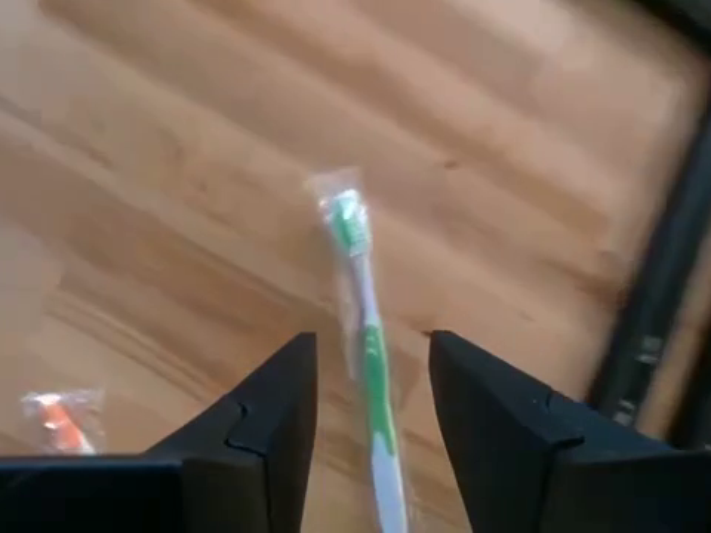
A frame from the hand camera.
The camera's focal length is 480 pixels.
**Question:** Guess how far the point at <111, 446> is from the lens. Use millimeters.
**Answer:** It's 195 millimeters away.

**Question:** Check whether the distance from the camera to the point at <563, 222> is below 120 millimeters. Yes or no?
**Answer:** no

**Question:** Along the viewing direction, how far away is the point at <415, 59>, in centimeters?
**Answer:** About 23.6 centimeters from the camera.

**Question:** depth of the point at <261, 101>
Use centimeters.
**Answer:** Looks like 21.9 centimeters.

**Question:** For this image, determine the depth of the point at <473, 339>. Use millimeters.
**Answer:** Close to 229 millimeters.

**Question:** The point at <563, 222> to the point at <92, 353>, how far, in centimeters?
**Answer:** I'd say 22.7 centimeters.

